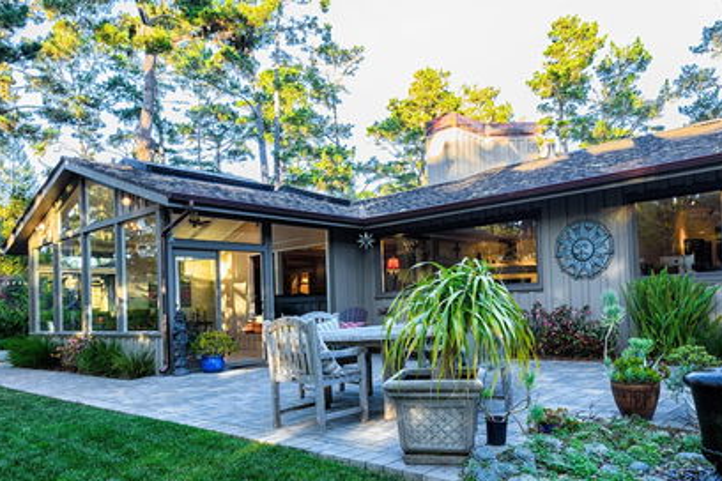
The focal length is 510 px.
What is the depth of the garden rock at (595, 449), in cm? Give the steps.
Endpoints: (583, 445), (608, 452)
Actual size ≈ 14.9 cm
Size in pixels = √((608 - 583)² + (452 - 445)²) = 26 px
Distance = focal length · actual size / size in pixels = 510 · 14.9 / 26 = 292.3 cm
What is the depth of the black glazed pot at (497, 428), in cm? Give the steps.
Endpoints: (496, 414), (496, 446)
Actual size ≈ 19.4 cm
Size in pixels = 446 - 414 = 32 px
Distance = focal length · actual size / size in pixels = 510 · 19.4 / 32 = 309.2 cm
